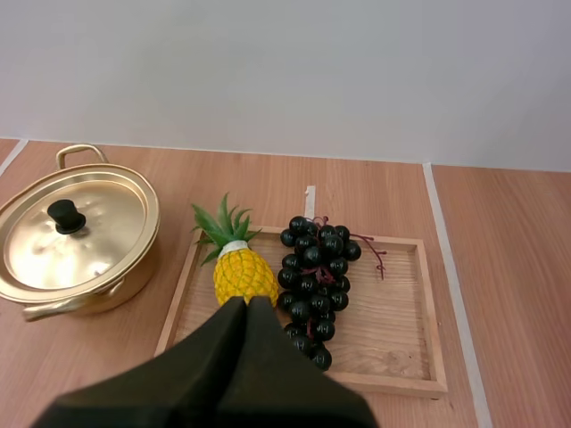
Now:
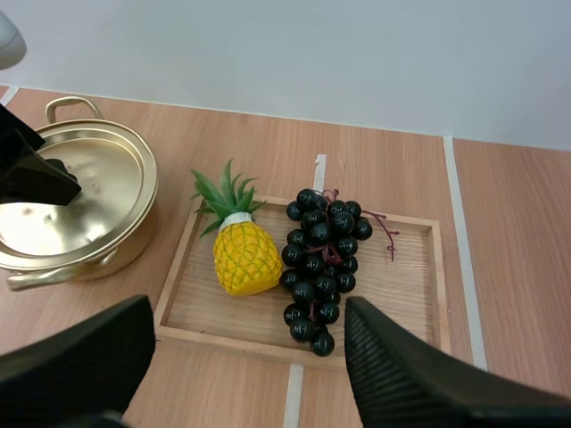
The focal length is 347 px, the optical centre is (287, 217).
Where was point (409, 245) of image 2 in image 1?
[397, 264]
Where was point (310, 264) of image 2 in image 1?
[304, 284]
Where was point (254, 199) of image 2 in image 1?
[250, 229]
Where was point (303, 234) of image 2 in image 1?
[297, 257]
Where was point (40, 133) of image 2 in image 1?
[52, 178]
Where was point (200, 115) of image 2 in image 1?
[196, 156]
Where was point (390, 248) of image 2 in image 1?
[379, 267]
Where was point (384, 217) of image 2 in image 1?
[372, 238]
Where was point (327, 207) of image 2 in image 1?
[318, 232]
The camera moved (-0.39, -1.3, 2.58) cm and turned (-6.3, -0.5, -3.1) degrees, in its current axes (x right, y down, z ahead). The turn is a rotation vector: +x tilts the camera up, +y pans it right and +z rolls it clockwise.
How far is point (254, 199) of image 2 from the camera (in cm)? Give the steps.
In image 1: (250, 229)
Lens distortion: small
Without the rotation = (250, 229) rotated by (6.3, 0.5, 3.1) degrees = (253, 189)
Parallax in y = 189 − 199 = -10 px
Pixels from centre = 189 − 217 = -28 px
Depth = (focal length × move down − pixels from centre × move ahead) / parallax = (347 × (-1.3) − (-28) × 2.58) / (-10) = (-451.1 − (-72.24)) / (-10) = -378.86 / (-10) = 37.9 cm
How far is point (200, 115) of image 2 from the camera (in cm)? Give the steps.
In image 1: (196, 156)
Lens distortion: small
Without the rotation = (196, 156) rotated by (6.3, 0.5, 3.1) degrees = (201, 111)
Parallax in y = 111 − 115 = -4 px, too small to triangulate
Estimated depth ≈ 47.1 cm
